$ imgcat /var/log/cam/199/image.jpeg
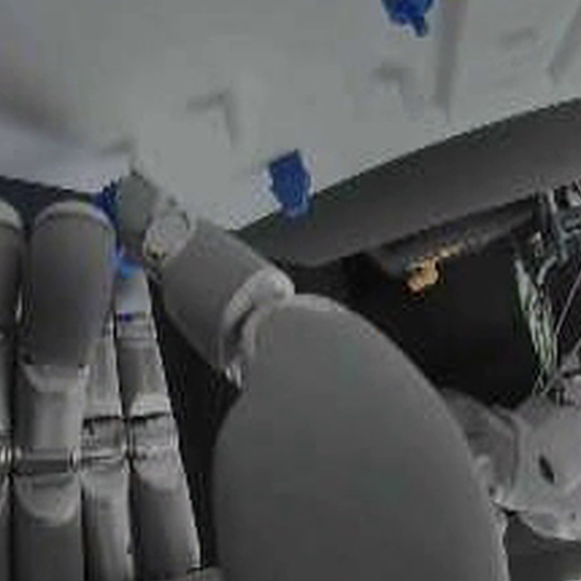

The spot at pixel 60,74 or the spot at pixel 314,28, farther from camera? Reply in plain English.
The spot at pixel 314,28 is deeper.
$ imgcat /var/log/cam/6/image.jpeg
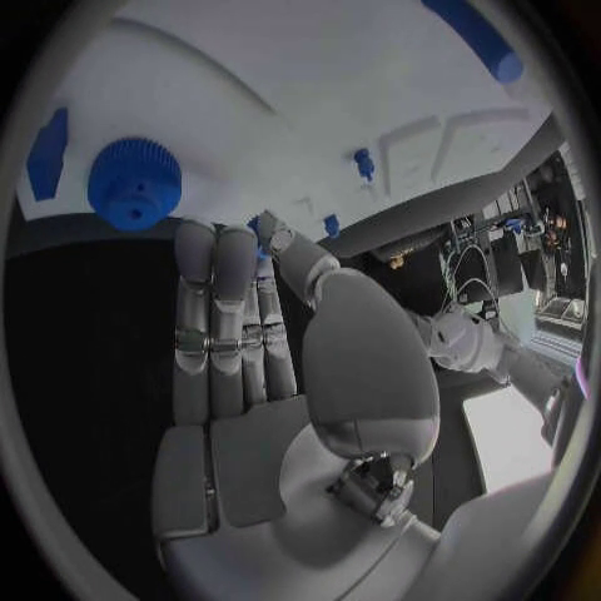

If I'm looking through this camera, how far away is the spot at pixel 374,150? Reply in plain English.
Estimated at 0.111 metres.
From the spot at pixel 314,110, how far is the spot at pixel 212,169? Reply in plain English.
Roughly 0.072 metres in a straight line.
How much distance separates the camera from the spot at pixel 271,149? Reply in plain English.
Close to 0.095 metres.
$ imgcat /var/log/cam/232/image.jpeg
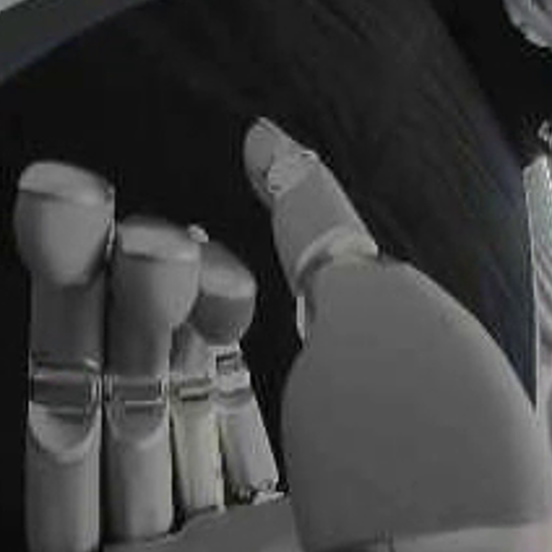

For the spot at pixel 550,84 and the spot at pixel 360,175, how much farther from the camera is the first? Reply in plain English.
The spot at pixel 550,84 sits 0.773 metres further back.
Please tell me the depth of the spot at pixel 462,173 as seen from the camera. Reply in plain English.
1.519 metres from the camera.
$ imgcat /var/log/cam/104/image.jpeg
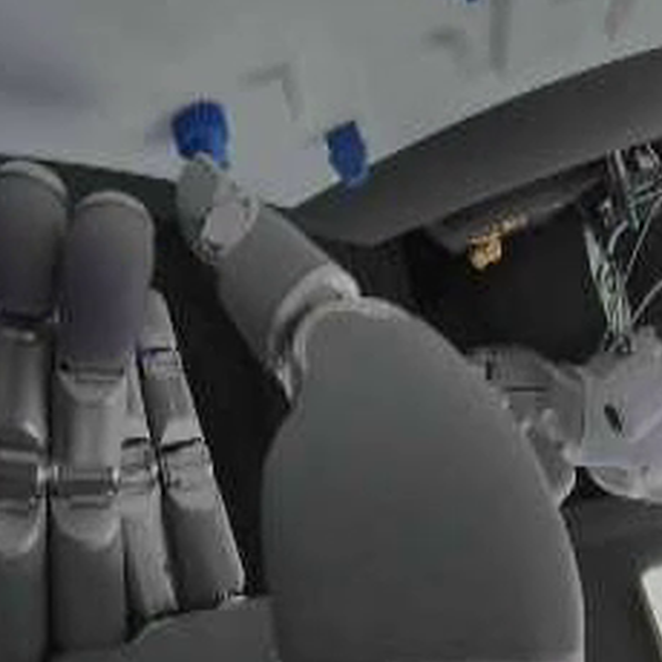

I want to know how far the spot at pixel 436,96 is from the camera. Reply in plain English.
It's roughly 0.204 metres from the lens.
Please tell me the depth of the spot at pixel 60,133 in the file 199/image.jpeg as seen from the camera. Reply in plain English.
Somewhere near 0.108 metres.
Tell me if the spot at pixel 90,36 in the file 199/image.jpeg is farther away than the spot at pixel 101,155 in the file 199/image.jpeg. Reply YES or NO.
NO
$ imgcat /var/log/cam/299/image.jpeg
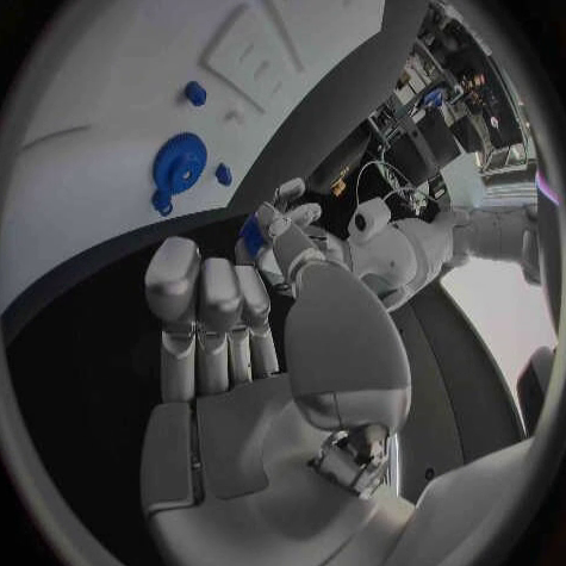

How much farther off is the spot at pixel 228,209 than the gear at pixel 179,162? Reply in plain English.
by 0.214 metres
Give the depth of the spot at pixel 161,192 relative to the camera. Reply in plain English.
I'd estimate 0.135 metres.
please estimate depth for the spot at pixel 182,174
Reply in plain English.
I'd estimate 0.128 metres.
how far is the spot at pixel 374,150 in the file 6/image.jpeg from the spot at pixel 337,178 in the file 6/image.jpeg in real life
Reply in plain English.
Straight line: 0.043 metres.
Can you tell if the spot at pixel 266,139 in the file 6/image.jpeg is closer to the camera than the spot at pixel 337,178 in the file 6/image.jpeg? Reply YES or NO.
YES
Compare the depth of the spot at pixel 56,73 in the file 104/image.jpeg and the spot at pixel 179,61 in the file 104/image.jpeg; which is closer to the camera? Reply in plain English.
The closer one is the spot at pixel 56,73 in the file 104/image.jpeg.
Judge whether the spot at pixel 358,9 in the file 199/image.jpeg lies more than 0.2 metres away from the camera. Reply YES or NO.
NO
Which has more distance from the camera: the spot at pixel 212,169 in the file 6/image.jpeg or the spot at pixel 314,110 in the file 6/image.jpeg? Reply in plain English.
I think the spot at pixel 212,169 in the file 6/image.jpeg.
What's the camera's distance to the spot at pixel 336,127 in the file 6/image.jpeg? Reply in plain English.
I'd estimate 0.087 metres.
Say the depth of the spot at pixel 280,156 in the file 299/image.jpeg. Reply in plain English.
I'd say 0.308 metres.
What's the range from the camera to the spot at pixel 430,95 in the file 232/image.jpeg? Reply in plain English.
1.567 metres, roughly.
